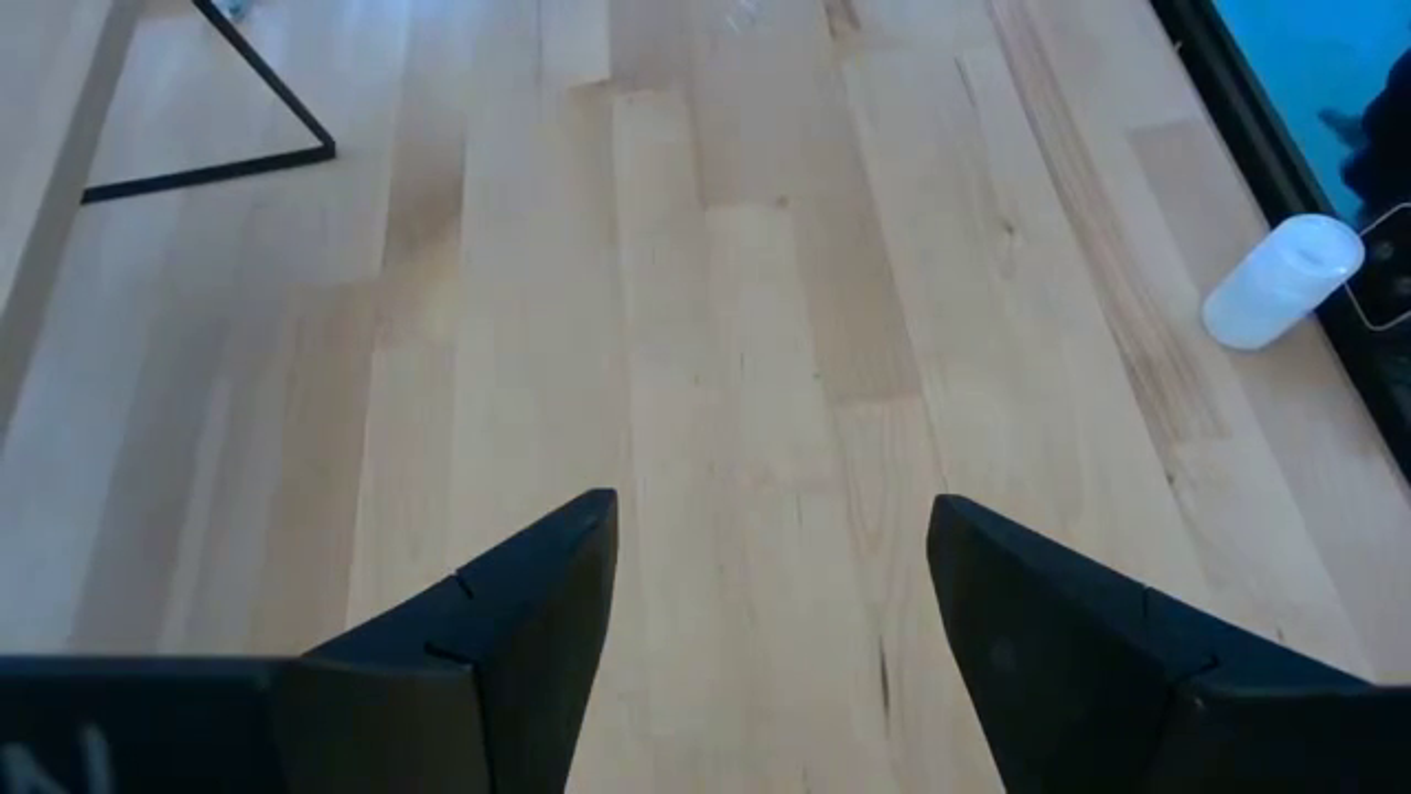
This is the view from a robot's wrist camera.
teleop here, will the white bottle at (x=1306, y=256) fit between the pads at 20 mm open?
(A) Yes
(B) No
B
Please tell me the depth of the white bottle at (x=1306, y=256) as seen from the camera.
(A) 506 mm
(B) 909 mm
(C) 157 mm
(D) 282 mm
D
